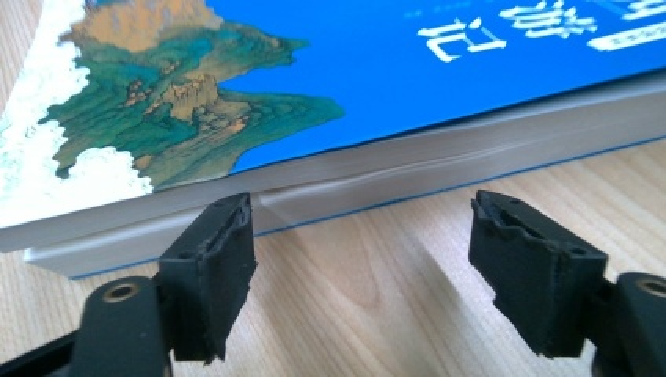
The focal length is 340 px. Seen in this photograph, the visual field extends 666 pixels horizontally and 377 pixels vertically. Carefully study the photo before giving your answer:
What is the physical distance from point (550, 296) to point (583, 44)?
8.8 centimetres

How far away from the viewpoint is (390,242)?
0.391ft

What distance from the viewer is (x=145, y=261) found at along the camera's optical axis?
0.098 metres

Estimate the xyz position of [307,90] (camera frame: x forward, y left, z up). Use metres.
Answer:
(0.106, 0.008, 0.030)

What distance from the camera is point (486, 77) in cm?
10.3

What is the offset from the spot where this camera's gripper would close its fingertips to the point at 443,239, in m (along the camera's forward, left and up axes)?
(0.007, -0.030, -0.011)

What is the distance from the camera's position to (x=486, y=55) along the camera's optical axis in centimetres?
10.8

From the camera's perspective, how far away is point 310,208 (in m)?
0.116

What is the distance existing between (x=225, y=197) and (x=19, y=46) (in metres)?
0.166

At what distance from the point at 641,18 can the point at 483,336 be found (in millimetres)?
118

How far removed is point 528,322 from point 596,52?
89mm

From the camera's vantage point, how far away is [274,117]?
10.1cm

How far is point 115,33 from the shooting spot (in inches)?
4.99

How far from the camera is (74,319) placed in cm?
10.7

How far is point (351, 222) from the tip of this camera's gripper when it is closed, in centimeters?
1.2

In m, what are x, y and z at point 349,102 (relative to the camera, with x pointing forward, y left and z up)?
(0.102, -0.005, 0.025)

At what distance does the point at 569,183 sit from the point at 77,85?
0.588 feet

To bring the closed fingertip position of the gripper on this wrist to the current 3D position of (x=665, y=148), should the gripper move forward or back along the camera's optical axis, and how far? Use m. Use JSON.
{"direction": "forward", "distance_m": 0.024}

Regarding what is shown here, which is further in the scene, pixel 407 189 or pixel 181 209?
pixel 407 189

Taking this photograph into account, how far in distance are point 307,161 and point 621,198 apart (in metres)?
0.119

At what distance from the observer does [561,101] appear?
0.102m

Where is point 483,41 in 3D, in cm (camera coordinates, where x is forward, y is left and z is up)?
(11.2, -5.0, 4.8)

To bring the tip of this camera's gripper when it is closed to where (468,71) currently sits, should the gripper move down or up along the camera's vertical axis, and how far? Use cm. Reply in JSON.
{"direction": "up", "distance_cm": 4.3}

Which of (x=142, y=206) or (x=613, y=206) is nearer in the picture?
(x=142, y=206)
